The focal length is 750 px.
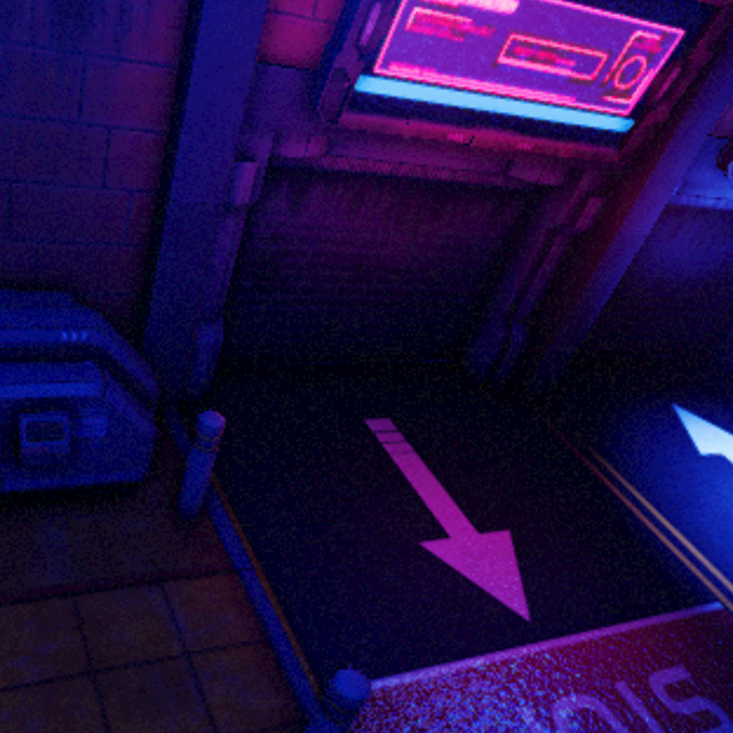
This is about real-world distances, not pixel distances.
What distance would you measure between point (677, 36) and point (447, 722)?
6.29 meters

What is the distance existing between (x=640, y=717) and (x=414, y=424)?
3900 mm

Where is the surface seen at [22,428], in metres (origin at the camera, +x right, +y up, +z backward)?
(-2.49, -0.45, -5.09)

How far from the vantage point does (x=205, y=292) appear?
7.55 metres

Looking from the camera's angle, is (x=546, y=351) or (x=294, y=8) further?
(x=546, y=351)

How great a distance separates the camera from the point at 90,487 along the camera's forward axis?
6016mm

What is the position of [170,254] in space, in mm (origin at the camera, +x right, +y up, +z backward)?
(-1749, 960, -6590)

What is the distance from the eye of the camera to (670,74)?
7977 millimetres

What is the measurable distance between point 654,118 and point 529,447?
367 cm

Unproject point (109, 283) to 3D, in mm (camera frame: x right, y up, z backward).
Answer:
(-2382, 754, -6768)

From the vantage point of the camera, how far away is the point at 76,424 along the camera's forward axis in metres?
5.43

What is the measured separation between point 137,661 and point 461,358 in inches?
267

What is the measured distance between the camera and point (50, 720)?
4.35 m

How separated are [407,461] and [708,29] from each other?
4.74 metres

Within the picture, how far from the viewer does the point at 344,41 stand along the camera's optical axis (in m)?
6.08

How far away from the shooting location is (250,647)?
213 inches

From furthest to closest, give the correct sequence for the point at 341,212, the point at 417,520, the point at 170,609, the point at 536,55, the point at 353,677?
the point at 341,212
the point at 417,520
the point at 536,55
the point at 170,609
the point at 353,677

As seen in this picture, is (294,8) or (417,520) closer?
(294,8)

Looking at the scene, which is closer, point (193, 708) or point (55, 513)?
point (193, 708)

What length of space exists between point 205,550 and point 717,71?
6874 mm

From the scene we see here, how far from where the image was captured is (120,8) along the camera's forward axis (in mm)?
5603

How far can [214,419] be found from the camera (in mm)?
5810

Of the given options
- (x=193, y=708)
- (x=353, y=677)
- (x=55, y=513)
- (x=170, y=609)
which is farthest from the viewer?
(x=55, y=513)
